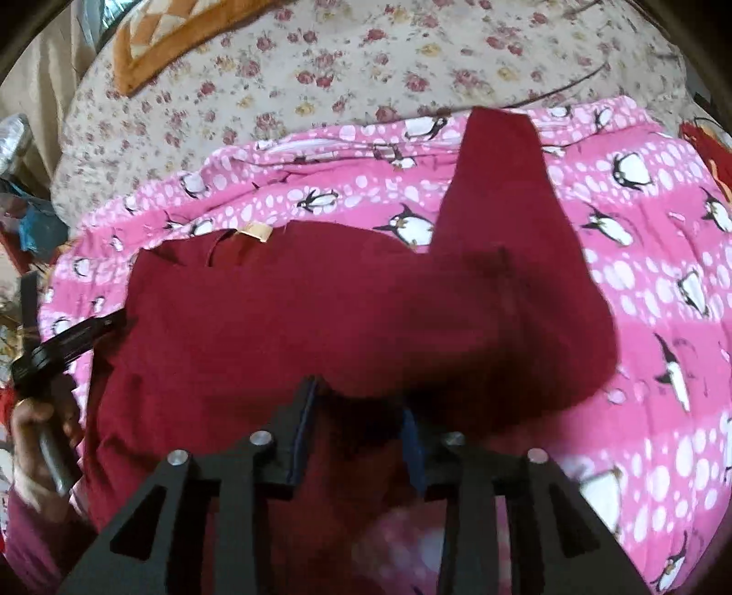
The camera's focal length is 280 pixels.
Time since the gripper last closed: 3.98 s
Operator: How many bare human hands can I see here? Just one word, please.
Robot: One
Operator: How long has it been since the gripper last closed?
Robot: It has been 3.98 seconds since the gripper last closed.
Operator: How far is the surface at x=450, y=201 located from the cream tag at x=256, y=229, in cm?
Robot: 18.5 centimeters
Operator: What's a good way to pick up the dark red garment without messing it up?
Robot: Grip an edge gently and lift slowly
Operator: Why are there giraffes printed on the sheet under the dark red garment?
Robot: The animals printed on the sheet are penguins, not giraffes.
